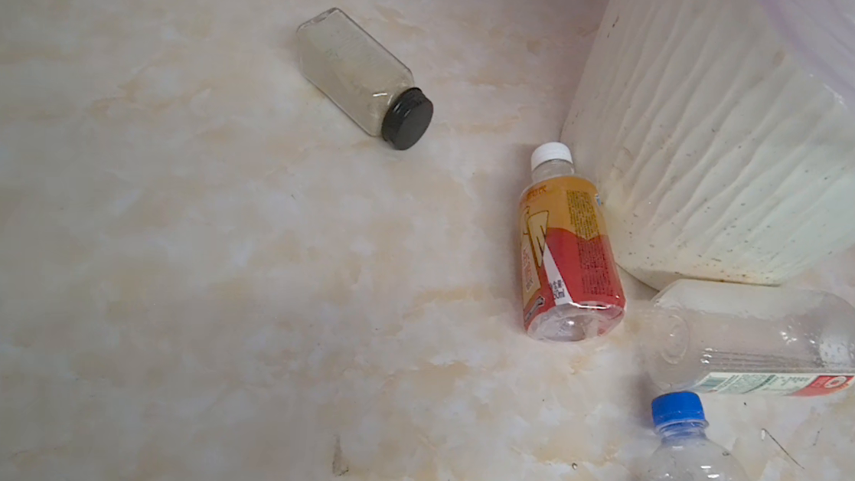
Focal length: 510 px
<question>Give me a length estimate for the bottle seen at column 347, row 63.
A: 0.17 m B: 0.11 m</question>
<answer>B: 0.11 m</answer>
<question>Does the bottle seen at column 347, row 63 measure less than 0.03 m from side to side?
A: Yes B: No</question>
<answer>B: No</answer>
<question>Say the depth of the bottle seen at column 347, row 63.
A: 2.71 m B: 1.39 m C: 0.36 m D: 0.71 m</question>
<answer>C: 0.36 m</answer>
